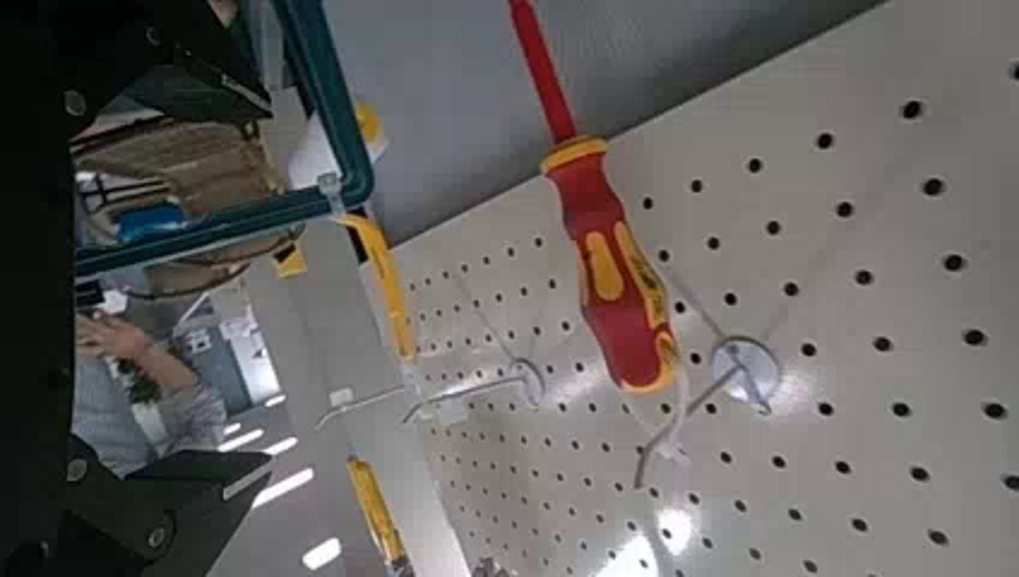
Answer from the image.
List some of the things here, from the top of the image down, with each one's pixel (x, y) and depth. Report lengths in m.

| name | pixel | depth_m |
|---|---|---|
| green plastic frame | [354, 145] | 0.201 |
| white pegboard | [847, 205] | 0.210 |
| yellow handled tool | [371, 236] | 0.328 |
| red yellow screwdriver | [623, 299] | 0.190 |
| metal pegboard hook | [746, 366] | 0.257 |
| metal pegboard hook | [532, 388] | 0.385 |
| yellow handled tool | [361, 474] | 0.455 |

